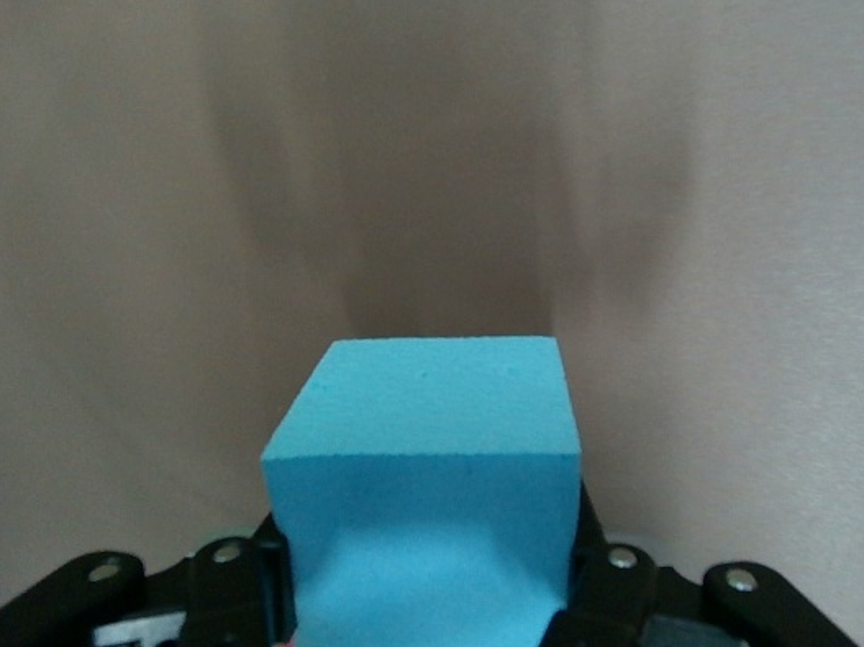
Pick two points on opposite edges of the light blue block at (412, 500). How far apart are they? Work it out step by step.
True span ≈ 5.7 cm
Opposite edges: (271, 500), (577, 500)
Span in pixels = 577 - 271 = 306 px
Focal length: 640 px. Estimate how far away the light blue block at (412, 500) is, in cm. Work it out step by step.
Depth = focal length · true span / span in pixels = 640 · 5.7 / 306 = 11.9 cm
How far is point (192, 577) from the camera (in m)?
0.108
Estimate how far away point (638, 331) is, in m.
0.191
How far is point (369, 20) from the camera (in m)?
0.185
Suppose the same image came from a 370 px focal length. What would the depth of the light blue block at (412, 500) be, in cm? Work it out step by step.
Depth = focal length · true span / span in pixels = 370 · 5.7 / 306 = 6.9 cm
